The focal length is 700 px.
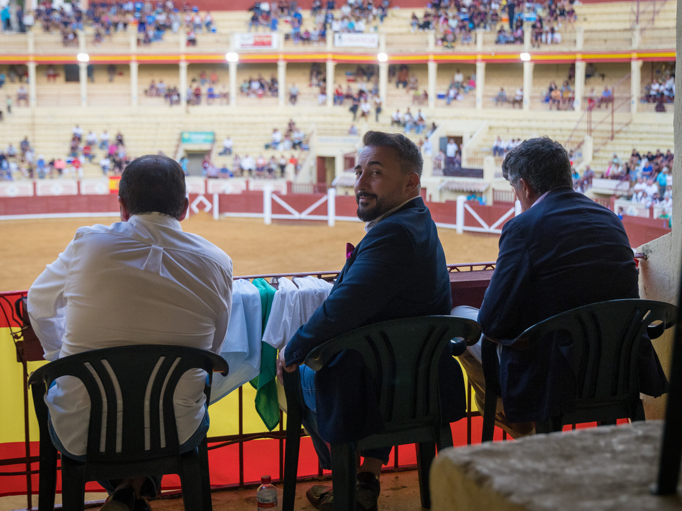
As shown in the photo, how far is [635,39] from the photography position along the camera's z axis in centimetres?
2178

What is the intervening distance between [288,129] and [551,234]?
20.7 meters

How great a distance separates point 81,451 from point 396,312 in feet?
3.04

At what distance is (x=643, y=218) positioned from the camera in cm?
1203

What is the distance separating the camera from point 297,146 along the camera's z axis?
21.4m

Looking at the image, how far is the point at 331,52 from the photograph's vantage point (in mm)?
23623

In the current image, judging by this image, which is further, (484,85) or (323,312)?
(484,85)

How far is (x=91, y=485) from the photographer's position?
9.59ft

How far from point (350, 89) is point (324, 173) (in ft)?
11.5

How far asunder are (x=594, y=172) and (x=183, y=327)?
1728 cm

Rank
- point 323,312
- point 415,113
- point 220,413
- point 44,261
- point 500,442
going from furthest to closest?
point 415,113 → point 44,261 → point 220,413 → point 323,312 → point 500,442

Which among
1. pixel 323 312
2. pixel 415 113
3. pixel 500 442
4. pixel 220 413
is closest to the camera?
pixel 500 442

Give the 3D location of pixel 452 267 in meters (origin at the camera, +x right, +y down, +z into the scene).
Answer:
(0.51, 0.06, 3.19)

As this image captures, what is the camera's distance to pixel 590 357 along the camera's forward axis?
202cm

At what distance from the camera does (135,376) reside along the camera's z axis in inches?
68.8

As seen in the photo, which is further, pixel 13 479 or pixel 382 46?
pixel 382 46

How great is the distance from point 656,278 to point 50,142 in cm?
2193

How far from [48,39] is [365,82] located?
36.5 feet

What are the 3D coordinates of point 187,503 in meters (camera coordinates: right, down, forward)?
(-0.41, 0.66, 1.85)

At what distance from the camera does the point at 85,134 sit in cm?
2225

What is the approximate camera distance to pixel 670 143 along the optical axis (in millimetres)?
18857

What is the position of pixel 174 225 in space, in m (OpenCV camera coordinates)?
(-0.46, -0.08, 1.93)

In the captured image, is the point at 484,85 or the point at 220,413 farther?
the point at 484,85
